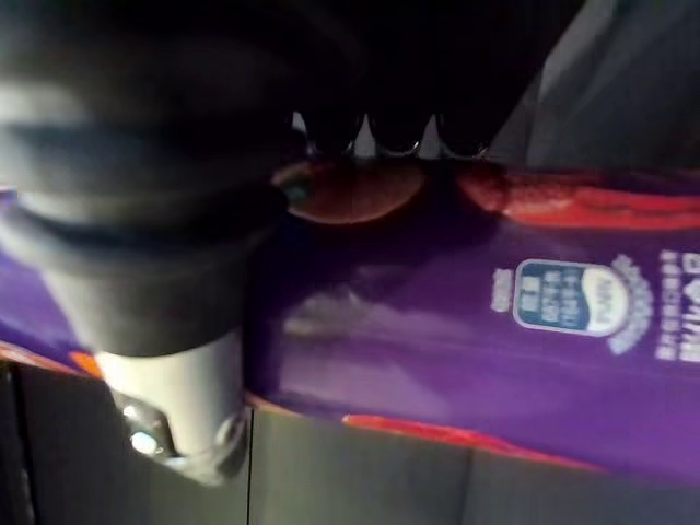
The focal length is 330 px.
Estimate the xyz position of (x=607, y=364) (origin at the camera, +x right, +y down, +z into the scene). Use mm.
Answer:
(50, 16, 61)

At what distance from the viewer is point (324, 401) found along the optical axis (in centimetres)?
7.8

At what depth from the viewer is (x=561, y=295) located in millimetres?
64

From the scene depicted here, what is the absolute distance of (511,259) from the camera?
0.224 feet

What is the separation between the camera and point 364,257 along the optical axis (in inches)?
2.98

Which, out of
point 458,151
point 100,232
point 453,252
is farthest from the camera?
point 458,151

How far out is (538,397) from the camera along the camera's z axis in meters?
0.065

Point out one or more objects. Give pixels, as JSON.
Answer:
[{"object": "dark grey panel", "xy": [361, 470]}]

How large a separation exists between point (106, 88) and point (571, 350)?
83 millimetres

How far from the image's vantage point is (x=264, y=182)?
6.0 cm

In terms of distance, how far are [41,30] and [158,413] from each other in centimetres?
6.9

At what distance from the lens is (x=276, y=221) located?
0.209 ft

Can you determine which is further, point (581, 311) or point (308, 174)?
point (308, 174)

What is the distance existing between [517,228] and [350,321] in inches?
1.61

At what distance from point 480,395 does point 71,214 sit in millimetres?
79

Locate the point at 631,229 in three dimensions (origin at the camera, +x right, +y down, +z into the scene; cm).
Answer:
(5.7, -0.9, 6.5)

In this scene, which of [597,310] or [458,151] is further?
[458,151]

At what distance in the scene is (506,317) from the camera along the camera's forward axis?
0.066 meters
